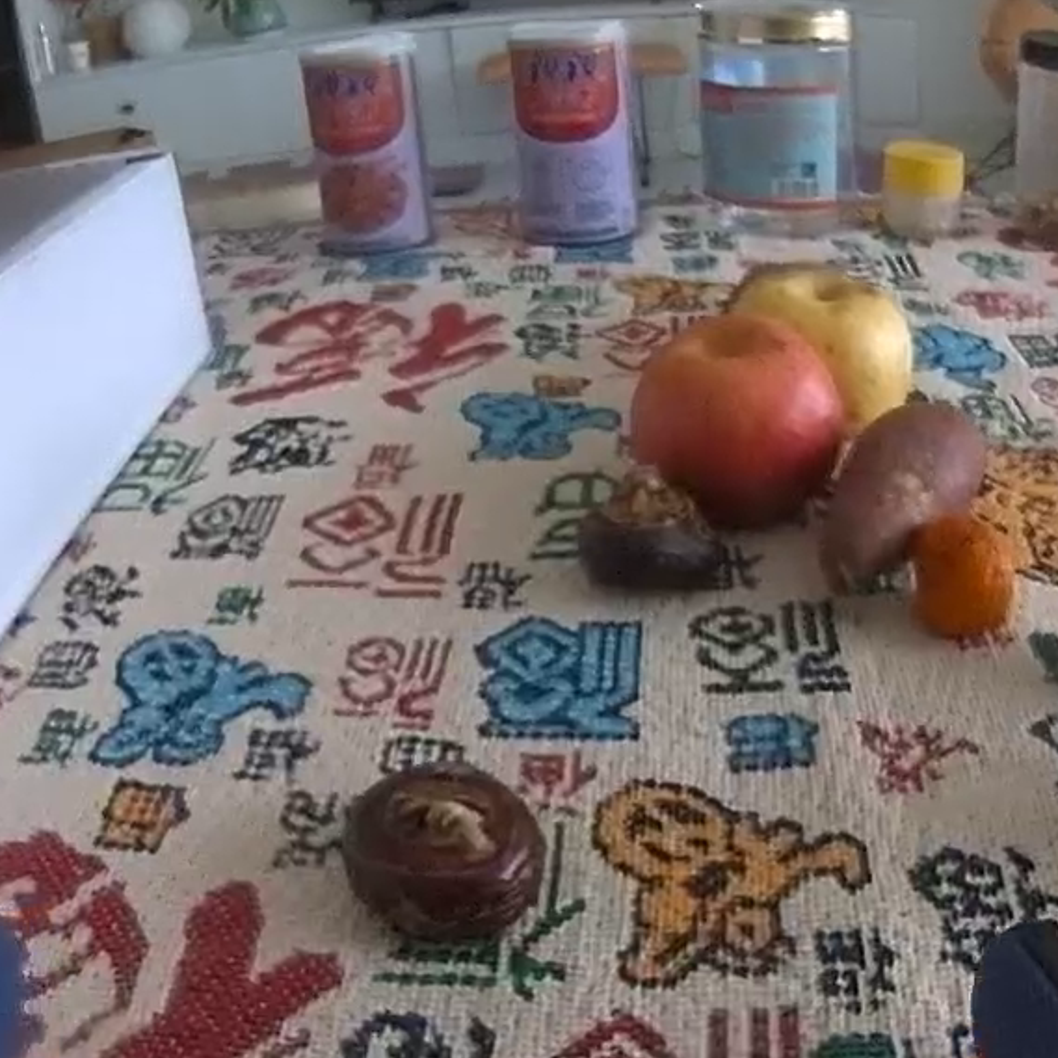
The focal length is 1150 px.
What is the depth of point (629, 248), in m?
0.584
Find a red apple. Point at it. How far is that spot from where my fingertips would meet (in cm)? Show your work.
Where the fingertips would meet: pixel (488, 894), depth ≈ 13.1 cm
Red apple: pixel (739, 417), depth ≈ 32.5 cm
Forward = object depth − fingertip depth = 32.5 − 13.1 = 19.4 cm
Right of the fingertips ≈ 7.2 cm
Down from the fingertips ≈ -8.6 cm
Distance = √(forward² + right² + down²) = √(19.4² + 7.2² + (-8.6)²) = 22.4 cm
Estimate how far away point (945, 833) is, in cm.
23.9
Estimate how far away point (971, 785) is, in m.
0.251
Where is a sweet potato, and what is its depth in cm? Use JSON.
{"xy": [913, 467], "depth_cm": 30.9}
